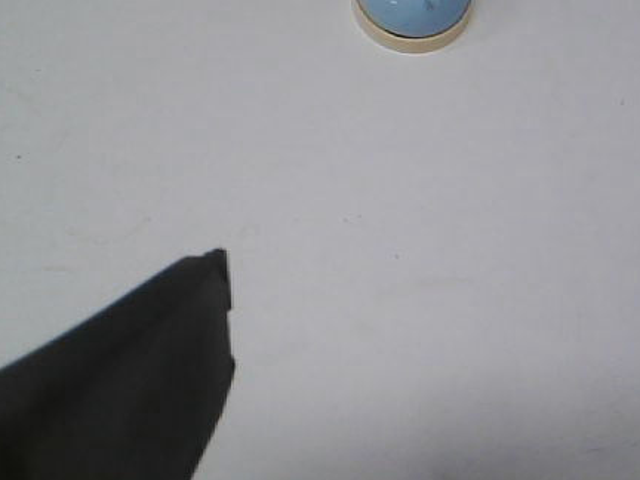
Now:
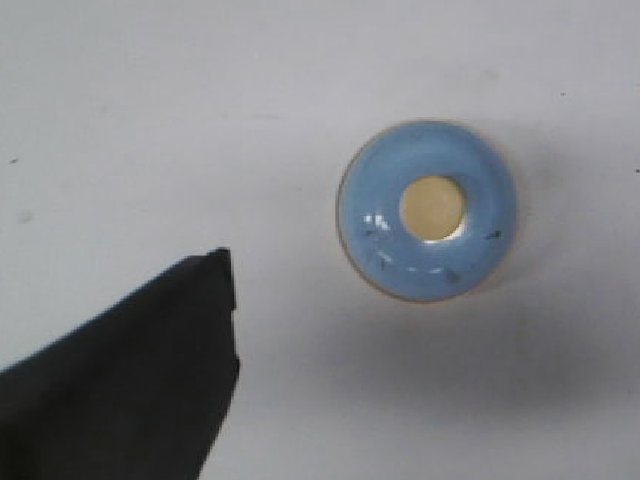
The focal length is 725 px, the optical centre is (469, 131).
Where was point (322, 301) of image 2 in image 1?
[339, 46]
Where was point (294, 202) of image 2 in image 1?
out of view
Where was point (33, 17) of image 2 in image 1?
out of view
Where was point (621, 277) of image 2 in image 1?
[541, 47]
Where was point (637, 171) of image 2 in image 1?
out of view
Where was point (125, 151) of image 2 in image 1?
out of view
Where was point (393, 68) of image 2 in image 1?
out of view
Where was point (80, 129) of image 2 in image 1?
out of view
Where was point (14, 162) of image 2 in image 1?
out of view
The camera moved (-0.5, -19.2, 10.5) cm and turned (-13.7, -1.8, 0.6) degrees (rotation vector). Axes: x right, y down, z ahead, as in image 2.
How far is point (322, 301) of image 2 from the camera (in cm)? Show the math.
In image 1: (339, 46)
Lens distortion: small
With the camera's turn undone = (339, 46) rotated by (13.7, 1.8, -0.6) degrees = (354, -136)
Disparity in y = -136 − 301 = -437 px
Pixels from centre = -136 − 131 = -267 px
Depth = (focal length × move down − pixels from centre × move ahead) / disparity = (725 × (-19.2) − (-267) × 10.5) / (-437) = (-13920 − (-2803.5)) / (-437) = -11116.5 / (-437) = 25.4 cm
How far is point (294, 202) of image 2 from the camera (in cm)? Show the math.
In image 1: out of view, so can't triangulate
Depth by eye ≈ 26.0 cm
